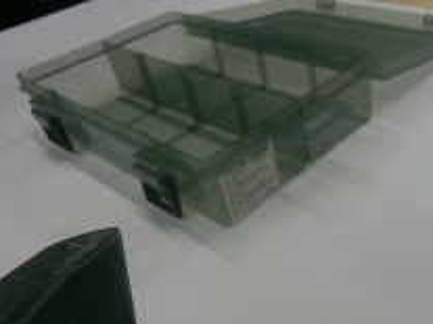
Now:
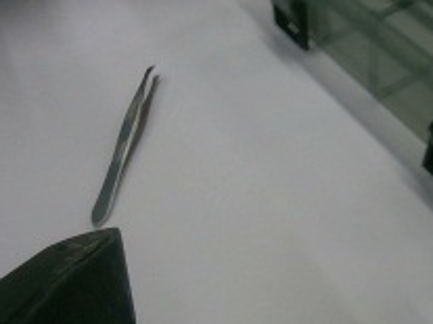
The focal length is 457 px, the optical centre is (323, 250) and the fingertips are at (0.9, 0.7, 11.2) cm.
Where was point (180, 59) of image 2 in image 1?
out of view
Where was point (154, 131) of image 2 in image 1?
out of view
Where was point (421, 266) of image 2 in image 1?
[145, 261]
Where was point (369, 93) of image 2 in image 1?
[119, 168]
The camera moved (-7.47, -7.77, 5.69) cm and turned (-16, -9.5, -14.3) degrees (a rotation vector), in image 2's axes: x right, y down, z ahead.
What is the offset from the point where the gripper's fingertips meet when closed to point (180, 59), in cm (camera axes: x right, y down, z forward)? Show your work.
Same point in image 1: out of view, so can't triangulate
Depth ≈ 23.2 cm
Right of the camera = (x - centre x) × depth / focal length = (180 - 323) × 23.2 / 457 = -7.3 cm
Down from the camera = (y - centre y) × depth / focal length = (59 - 250) × 23.2 / 457 = -9.7 cm
Offset = (right, down, depth) - fingertips = (-7.3, -9.7, 23.2) - (0.9, 0.7, 11.2) = (-8.2, -10.4, 12.0) cm
Would closing now pinch that exact spot? no
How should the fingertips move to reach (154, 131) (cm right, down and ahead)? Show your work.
Same point in image 1: out of view, so can't triangulate
Depth ≈ 20.7 cm
Right of the camera = (x - centre x) × depth / focal length = (154 - 323) × 20.7 / 457 = -7.7 cm
Down from the camera = (y - centre y) × depth / focal length = (131 - 250) × 20.7 / 457 = -5.4 cm
Offset = (right, down, depth) - fingertips = (-7.7, -5.4, 20.7) - (0.9, 0.7, 11.2) = (-8.6, -6.1, 9.5) cm
Would closing now pinch that exact spot? no
